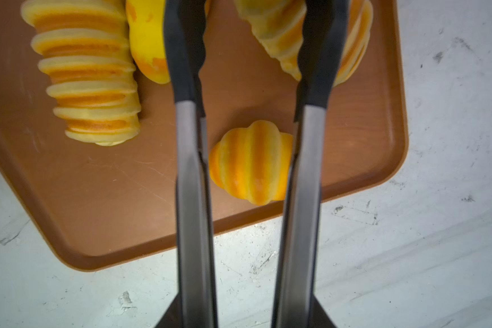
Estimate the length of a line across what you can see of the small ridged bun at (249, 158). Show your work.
Real size ~ 6.2 cm
Opposite edges: (243, 199), (255, 121)
Size in the image = sqrt((255 - 243)**2 + (199 - 121)**2) = 79 px
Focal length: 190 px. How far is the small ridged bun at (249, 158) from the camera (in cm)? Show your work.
Depth = focal length * real size / size in the image = 190 * 6.2 / 79 = 14.9 cm
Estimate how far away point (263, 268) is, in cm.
23.0
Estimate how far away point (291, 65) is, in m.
0.143
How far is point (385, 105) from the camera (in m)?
0.176
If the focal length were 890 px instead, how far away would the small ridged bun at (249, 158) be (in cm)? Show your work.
Depth = focal length * real size / size in the image = 890 * 6.2 / 79 = 69.8 cm
